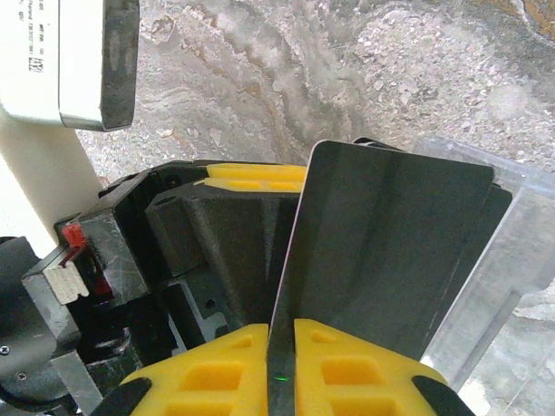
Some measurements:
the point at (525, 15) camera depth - 120mm
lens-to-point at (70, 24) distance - 84mm
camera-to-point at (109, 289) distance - 87mm
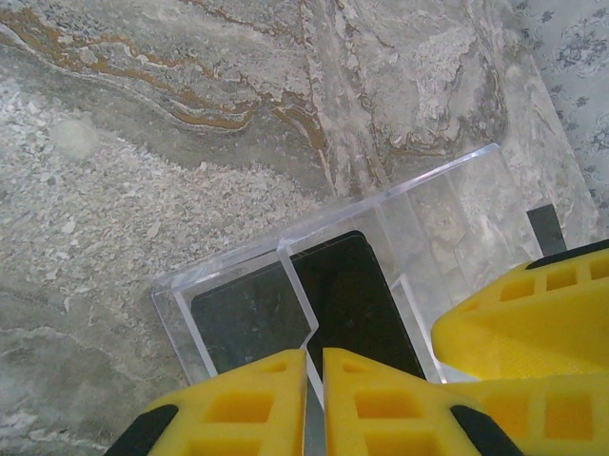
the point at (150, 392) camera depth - 106mm
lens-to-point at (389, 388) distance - 69mm
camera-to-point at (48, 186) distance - 102mm
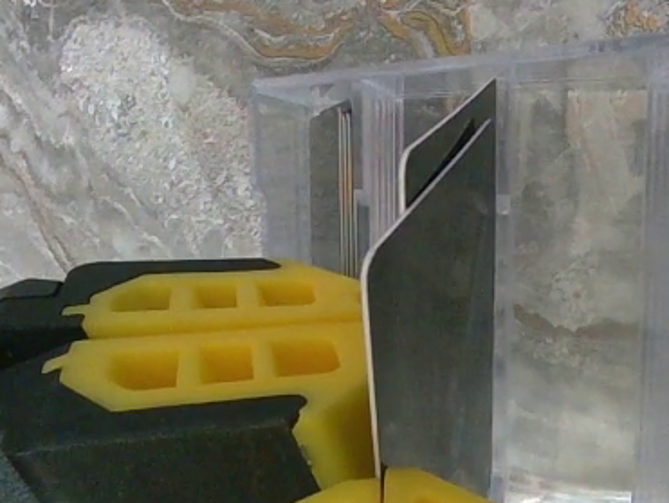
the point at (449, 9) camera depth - 179mm
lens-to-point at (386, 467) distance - 93mm
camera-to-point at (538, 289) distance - 175mm
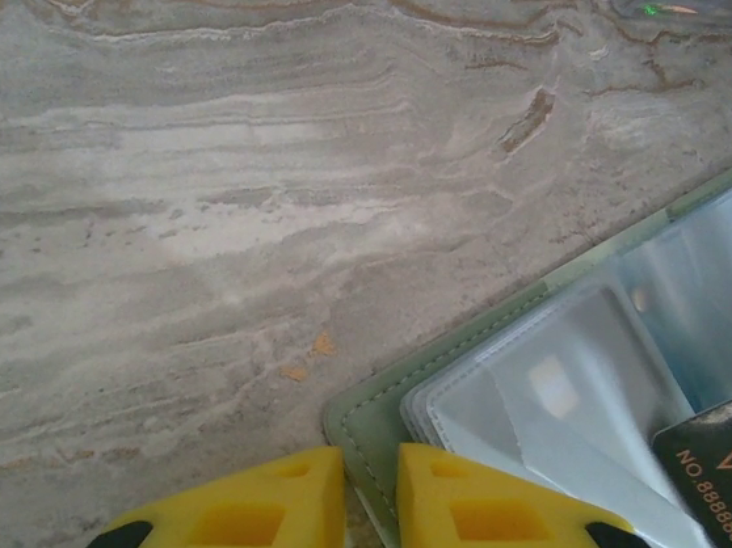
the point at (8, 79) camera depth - 92mm
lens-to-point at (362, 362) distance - 101mm
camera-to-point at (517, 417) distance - 98mm
